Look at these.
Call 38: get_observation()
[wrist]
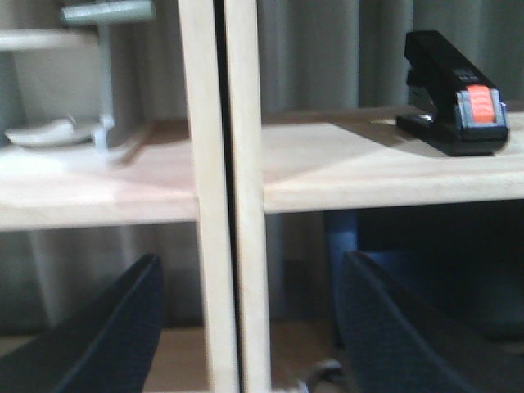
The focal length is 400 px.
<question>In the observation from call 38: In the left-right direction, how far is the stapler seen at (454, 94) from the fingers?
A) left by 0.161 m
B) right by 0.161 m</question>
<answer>B) right by 0.161 m</answer>
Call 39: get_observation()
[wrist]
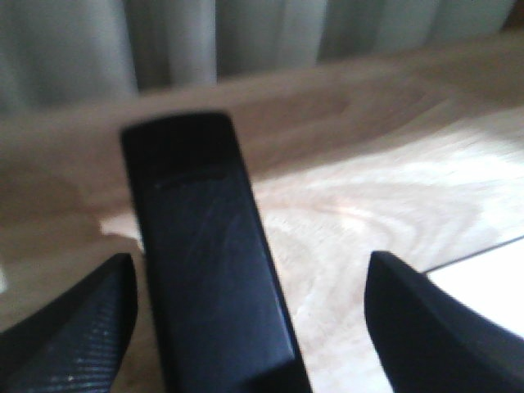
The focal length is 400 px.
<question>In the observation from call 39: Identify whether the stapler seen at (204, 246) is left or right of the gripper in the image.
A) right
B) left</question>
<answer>B) left</answer>
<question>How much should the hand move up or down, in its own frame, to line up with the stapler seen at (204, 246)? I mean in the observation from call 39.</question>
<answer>up by 0.005 m</answer>
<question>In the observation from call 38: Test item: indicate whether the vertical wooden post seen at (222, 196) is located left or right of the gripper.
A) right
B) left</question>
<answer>B) left</answer>
